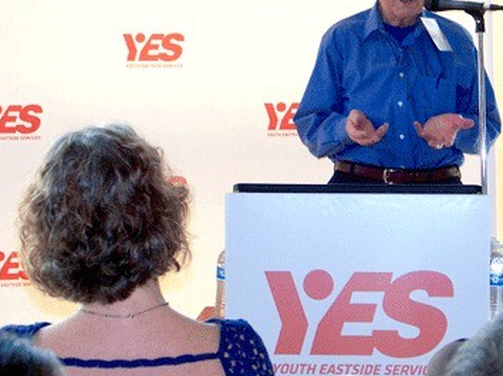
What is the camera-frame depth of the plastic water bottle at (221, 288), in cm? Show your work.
Edges: (221, 251), (219, 318)
True size parallel to the image plane ≈ 17.7 cm
Size in pixels = √((221 − 219)² + (318 − 251)²) = 67 px
Focal length ≈ 1220 px
Distance = focal length × true size ÷ size in pixels = 1220 × 17.7 ÷ 67 = 322.3 cm
